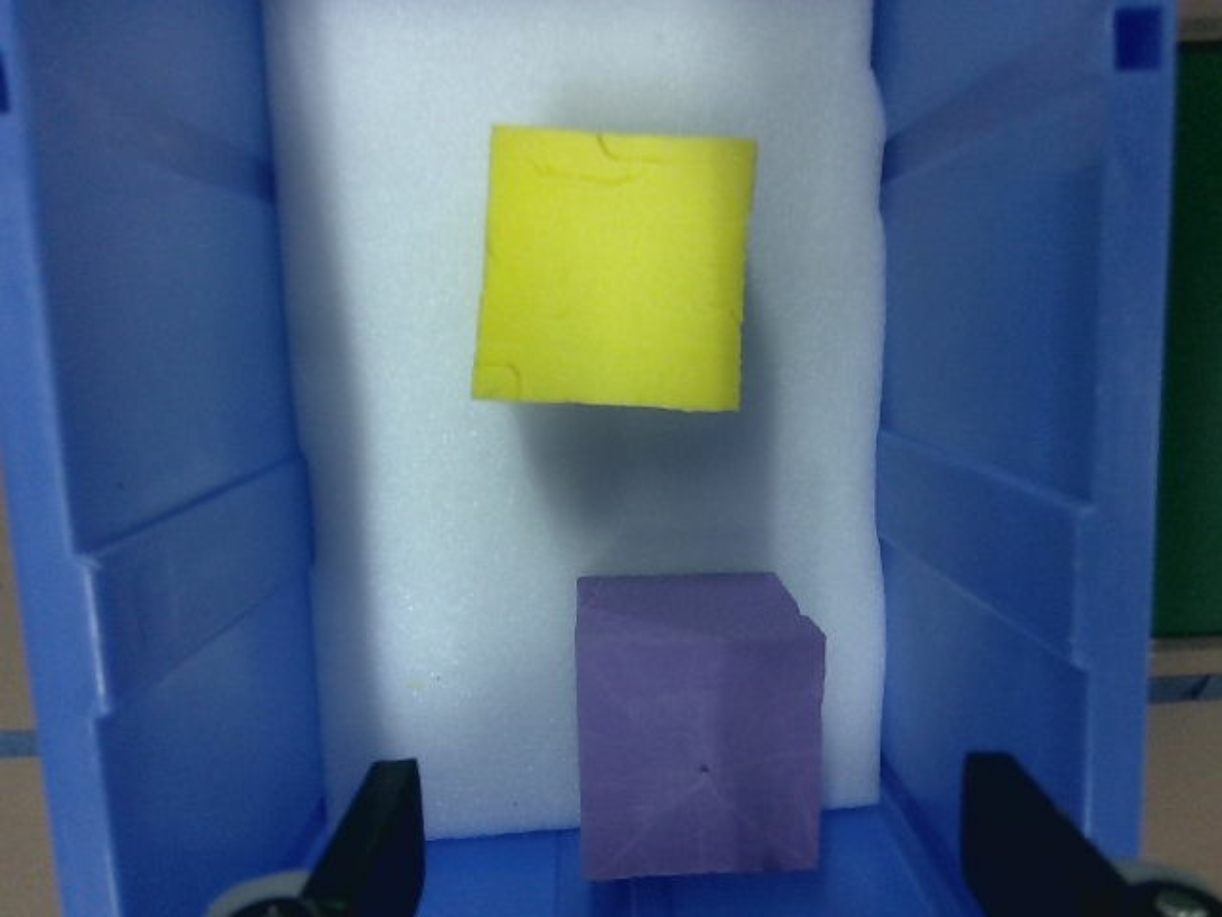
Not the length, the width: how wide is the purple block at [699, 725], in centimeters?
5.7 cm
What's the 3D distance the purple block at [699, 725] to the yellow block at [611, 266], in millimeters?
108 mm
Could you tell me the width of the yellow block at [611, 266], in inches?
2.2 in
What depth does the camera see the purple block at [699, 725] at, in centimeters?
20.8 cm
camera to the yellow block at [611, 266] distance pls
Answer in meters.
0.193 m
